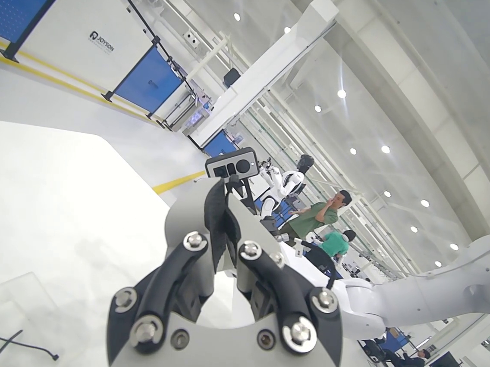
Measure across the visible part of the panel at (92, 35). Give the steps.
Physical span ≈ 94.1 cm
Edges: (64, 70), (121, 1)
Span in the image = √((121 - 64)² + (70 - 1)²) = 89 px
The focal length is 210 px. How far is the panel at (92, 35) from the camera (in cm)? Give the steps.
Distance from the camera = focal length × physical span / span in the image = 210 × 94.1 / 89 = 222.0 cm
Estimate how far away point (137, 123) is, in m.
3.386
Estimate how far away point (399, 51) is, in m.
3.033
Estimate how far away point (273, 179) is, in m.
2.527
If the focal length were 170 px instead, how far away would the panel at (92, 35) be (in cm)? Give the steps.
Distance from the camera = focal length × physical span / span in the image = 170 × 94.1 / 89 = 179.7 cm
